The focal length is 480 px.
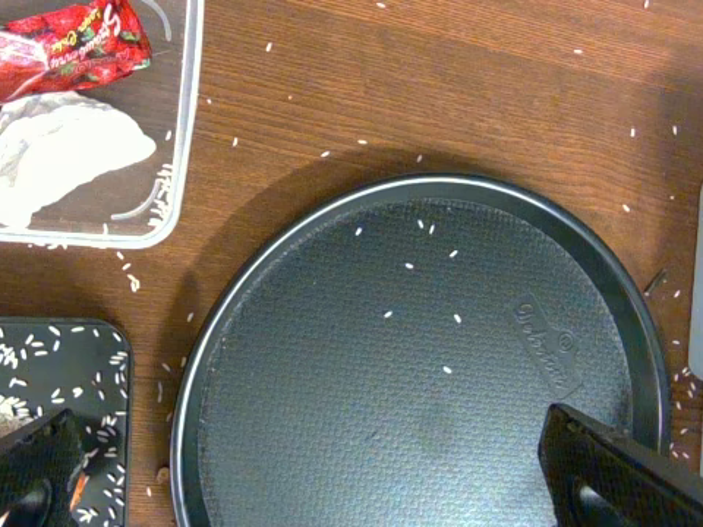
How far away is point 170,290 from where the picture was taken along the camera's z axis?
0.30 m

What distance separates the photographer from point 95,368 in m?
0.28

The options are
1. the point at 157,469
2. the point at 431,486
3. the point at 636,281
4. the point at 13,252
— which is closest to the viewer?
the point at 13,252

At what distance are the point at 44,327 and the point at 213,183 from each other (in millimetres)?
136

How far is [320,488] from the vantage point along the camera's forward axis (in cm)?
32.2

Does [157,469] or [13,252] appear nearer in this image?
[13,252]

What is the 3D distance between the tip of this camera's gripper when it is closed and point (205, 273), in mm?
229

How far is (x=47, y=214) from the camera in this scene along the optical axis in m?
0.28

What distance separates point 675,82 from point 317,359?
371 millimetres

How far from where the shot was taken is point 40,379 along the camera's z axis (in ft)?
0.90

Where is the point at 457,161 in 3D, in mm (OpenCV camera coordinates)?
(77, -75, 356)

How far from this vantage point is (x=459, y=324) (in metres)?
0.35

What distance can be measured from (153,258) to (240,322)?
7.0 cm

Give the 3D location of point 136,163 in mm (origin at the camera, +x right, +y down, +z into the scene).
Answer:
(-136, -64, 291)

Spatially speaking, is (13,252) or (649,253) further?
(649,253)

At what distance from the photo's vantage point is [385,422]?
1.100ft

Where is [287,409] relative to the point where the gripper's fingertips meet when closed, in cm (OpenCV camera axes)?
(-3.5, 6.4, 22.1)

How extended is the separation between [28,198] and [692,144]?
1.622ft

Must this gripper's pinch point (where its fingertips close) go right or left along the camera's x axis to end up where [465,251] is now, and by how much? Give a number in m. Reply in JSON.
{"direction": "right", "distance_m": 0.089}

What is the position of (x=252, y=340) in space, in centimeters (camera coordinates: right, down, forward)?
(-6.6, 5.1, 30.9)

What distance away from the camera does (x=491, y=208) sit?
1.155 feet

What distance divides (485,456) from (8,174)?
365mm

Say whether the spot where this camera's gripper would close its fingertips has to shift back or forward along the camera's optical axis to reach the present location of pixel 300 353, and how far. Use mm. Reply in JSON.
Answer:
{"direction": "forward", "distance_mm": 224}

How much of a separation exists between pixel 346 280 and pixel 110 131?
0.578 feet

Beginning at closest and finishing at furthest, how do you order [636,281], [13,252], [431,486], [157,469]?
[13,252], [157,469], [431,486], [636,281]

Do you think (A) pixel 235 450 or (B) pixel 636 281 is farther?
(B) pixel 636 281

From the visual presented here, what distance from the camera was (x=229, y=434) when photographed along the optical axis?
30.6 centimetres
